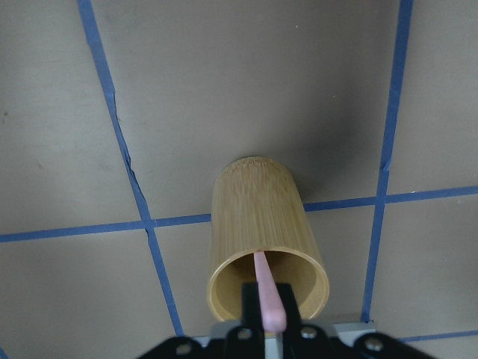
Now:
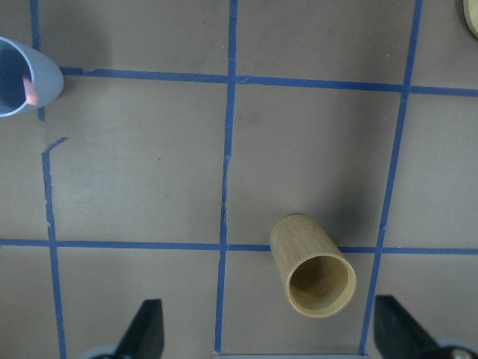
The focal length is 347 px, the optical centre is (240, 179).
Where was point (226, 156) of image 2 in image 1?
[108, 94]
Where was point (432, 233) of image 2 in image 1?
[467, 166]
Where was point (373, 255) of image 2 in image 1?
[372, 207]
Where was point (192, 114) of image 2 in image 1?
[25, 28]
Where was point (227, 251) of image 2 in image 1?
[156, 228]
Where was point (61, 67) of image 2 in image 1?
out of view
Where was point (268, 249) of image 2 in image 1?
[210, 219]
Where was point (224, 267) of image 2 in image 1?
[158, 247]
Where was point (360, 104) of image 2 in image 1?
out of view
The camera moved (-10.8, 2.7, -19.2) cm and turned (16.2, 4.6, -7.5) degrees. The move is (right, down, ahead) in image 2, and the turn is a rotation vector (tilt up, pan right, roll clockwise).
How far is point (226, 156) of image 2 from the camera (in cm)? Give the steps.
Same point in image 1: (108, 94)
Lens distortion: small
Corrected for the turn = (108, 94) rotated by (-16.2, -4.6, 7.5) degrees = (86, 174)
Shift in x = 86 - 226 = -140 px
Pixels from centre = 86 - 240 = -154 px
Depth = (focal length × move right - pixels from centre × move ahead) / shift = (347 × (-10.8) - (-154) × (-19.2)) / (-140) = (-3747.6 - 2956.8) / (-140) = -6704.4 / (-140) = 47.9 cm
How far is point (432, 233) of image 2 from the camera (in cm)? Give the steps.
Same point in image 1: (467, 166)
Lens distortion: small
Corrected for the turn = (467, 166) rotated by (-16.2, -4.6, 7.5) degrees = (431, 292)
Shift in y = 292 - 233 = 59 px
Pixels from centre = 292 - 179 = 113 px
Depth = (focal length × move down - pixels from centre × move ahead) / shift = (347 × 2.7 - 113 × (-19.2)) / 59 = (936.9 - (-2169.6)) / 59 = 3106.5 / 59 = 52.7 cm
